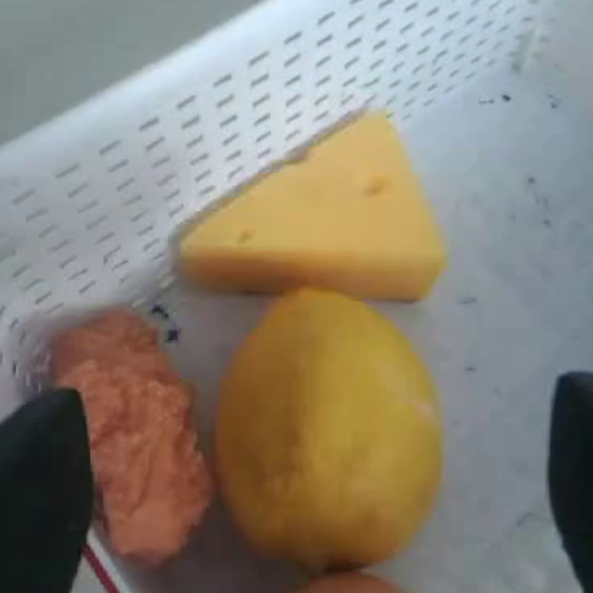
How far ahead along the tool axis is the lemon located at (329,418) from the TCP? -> 4.1 centimeters
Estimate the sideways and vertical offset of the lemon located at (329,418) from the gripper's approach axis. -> right: 0.4 centimeters and down: 2.4 centimeters
